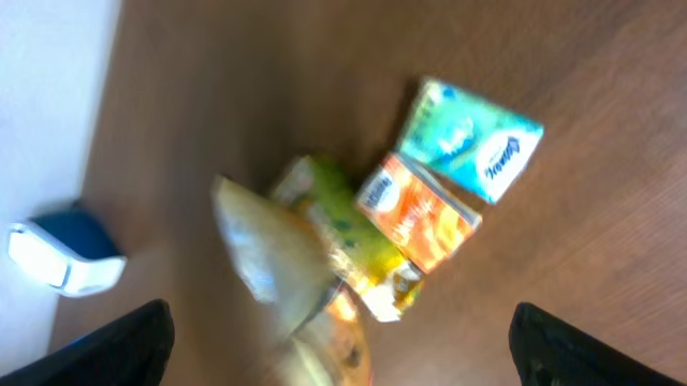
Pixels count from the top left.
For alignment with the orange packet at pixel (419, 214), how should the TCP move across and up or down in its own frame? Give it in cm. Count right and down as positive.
(+5.2, +4.1)
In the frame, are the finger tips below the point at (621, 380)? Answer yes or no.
No.
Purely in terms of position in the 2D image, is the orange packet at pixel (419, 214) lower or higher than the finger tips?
Higher.
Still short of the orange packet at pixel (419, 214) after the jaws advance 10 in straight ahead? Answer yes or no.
No.
